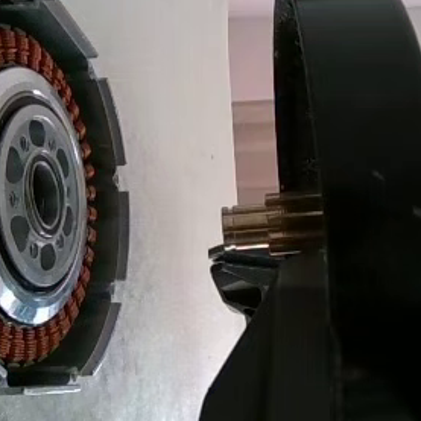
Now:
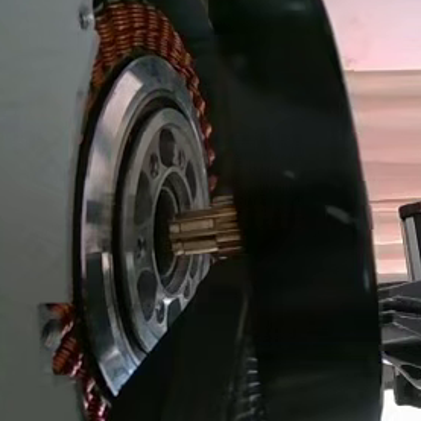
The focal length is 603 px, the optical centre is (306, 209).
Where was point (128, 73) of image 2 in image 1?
[0, 77]
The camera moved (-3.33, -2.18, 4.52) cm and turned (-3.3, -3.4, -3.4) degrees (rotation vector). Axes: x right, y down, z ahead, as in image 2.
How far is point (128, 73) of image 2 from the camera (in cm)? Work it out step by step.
Same point in image 1: (0, 77)
Lens distortion: too large to triangulate
Depth by eye ≈ 9.3 cm
